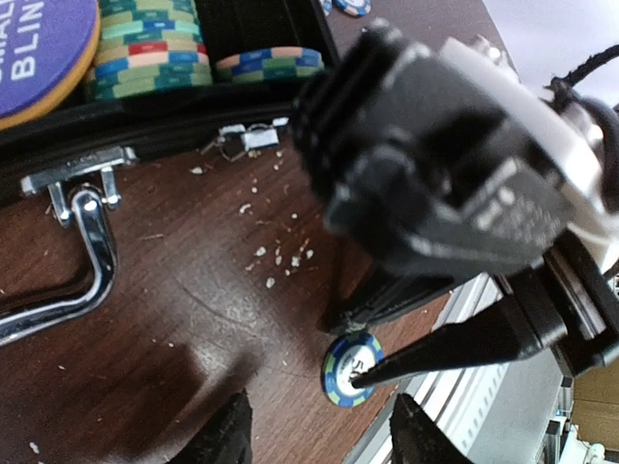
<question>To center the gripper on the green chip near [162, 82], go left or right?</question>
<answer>That's left.</answer>
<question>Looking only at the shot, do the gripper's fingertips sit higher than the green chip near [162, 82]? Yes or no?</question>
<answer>No.</answer>
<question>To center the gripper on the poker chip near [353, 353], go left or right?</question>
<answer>That's right.</answer>
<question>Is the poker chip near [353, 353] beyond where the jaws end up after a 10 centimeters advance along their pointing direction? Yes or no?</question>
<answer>No.</answer>
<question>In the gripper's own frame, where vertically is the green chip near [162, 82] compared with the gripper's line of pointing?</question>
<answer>Target offset 9 centimeters up.</answer>
